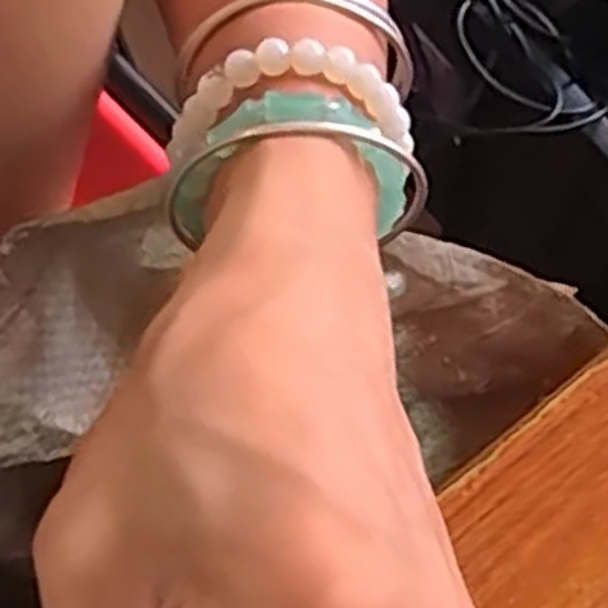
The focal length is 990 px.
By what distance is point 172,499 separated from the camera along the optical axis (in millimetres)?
142

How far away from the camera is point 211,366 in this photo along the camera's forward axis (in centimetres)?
15.5

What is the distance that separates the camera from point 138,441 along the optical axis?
15.1 centimetres

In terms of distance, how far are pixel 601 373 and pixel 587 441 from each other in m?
0.019

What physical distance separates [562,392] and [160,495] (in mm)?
139

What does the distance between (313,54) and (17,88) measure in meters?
0.070

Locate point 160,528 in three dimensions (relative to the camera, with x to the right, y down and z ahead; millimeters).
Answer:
(-21, 33, 143)

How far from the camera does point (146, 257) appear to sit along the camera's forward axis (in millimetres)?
332

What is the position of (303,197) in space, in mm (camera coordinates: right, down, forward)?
(0, -20, 196)

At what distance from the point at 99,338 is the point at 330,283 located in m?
0.163

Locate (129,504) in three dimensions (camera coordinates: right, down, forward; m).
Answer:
(-0.026, 0.030, 0.146)

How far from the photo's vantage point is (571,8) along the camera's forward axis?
61.8 cm

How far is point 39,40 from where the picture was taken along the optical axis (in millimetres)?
224

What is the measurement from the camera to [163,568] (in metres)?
0.147

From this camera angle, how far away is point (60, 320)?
298mm

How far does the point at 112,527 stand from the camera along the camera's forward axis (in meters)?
0.145
